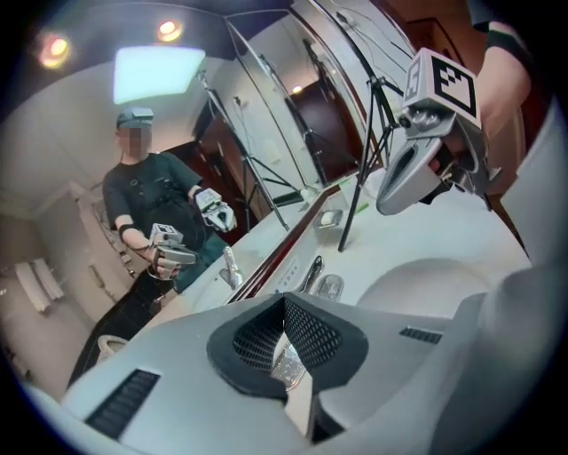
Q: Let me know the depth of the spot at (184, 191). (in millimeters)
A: 652
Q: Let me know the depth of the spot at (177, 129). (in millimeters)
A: 1181
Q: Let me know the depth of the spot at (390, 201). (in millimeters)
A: 125
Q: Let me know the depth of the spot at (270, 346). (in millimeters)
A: 83
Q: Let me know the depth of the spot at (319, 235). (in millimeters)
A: 447
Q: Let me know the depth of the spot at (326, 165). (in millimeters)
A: 793
